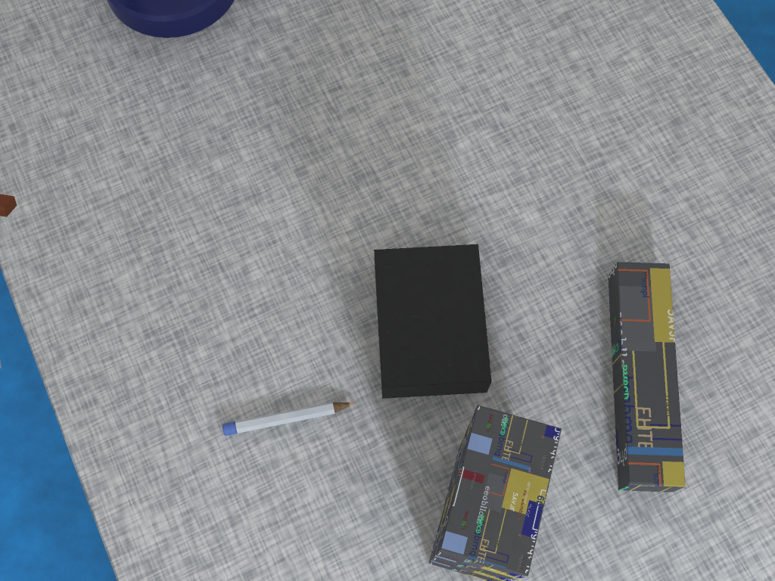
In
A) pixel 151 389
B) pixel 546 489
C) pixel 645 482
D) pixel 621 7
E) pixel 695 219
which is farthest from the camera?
pixel 621 7

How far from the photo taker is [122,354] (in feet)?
2.728

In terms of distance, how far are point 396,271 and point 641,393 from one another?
234mm

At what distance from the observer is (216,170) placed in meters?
0.892

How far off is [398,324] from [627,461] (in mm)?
223

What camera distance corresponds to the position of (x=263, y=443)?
80.5 centimetres

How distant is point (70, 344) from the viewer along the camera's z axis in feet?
2.739

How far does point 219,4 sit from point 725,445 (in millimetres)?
640

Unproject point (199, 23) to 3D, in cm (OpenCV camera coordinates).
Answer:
(-18.9, -26.9, 92.9)

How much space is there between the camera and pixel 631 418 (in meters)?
0.774

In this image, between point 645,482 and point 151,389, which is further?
point 151,389

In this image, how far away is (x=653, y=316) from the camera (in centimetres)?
80.4

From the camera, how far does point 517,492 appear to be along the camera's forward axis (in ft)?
2.034

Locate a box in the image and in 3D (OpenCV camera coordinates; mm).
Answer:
[496, 496], at (73, 138, 619)

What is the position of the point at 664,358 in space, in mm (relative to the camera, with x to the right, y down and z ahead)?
(238, 58, 791)

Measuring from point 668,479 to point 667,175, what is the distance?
0.982 feet

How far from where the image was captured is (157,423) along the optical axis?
2.660 feet

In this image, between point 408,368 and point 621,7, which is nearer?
point 408,368
